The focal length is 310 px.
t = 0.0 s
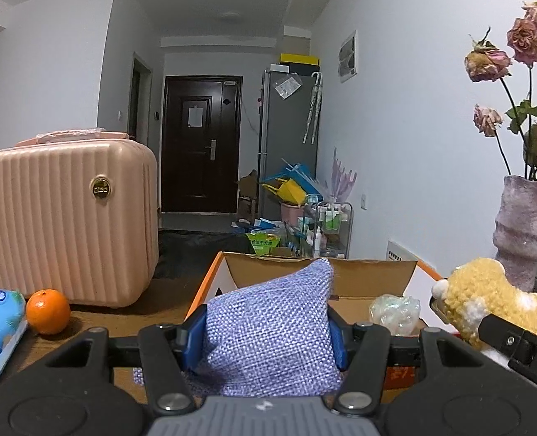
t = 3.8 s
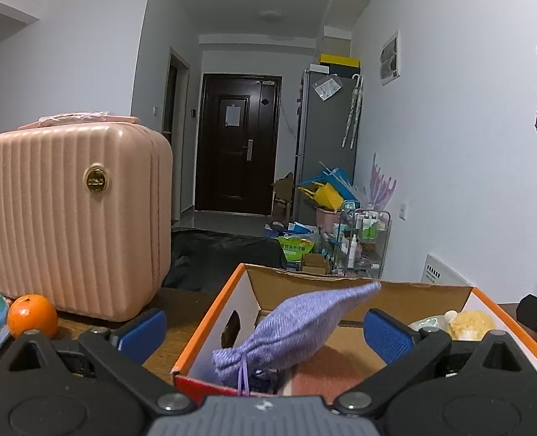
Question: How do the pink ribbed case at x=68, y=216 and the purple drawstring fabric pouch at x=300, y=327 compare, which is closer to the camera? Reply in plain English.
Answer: Looks like the purple drawstring fabric pouch.

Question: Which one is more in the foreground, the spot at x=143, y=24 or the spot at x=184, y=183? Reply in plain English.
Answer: Going with the spot at x=143, y=24.

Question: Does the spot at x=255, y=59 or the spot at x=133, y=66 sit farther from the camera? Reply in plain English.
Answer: The spot at x=255, y=59 is further away.

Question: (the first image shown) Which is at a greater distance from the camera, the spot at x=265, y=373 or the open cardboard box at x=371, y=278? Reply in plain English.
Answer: The open cardboard box at x=371, y=278 is farther.

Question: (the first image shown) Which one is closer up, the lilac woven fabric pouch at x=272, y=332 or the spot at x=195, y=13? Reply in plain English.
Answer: It looks like the lilac woven fabric pouch at x=272, y=332 is nearer.

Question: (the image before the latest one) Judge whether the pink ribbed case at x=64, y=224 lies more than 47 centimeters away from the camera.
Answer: no

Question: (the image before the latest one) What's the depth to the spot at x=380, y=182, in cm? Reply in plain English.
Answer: 163 centimeters.

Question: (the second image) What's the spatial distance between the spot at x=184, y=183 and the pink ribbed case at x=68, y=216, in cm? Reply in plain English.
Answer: Straight line: 403 centimeters.

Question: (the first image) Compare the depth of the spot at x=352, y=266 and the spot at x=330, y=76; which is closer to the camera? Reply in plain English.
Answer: The spot at x=352, y=266 is closest.

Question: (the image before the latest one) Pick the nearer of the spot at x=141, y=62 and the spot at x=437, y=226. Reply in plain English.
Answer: It looks like the spot at x=437, y=226 is nearer.

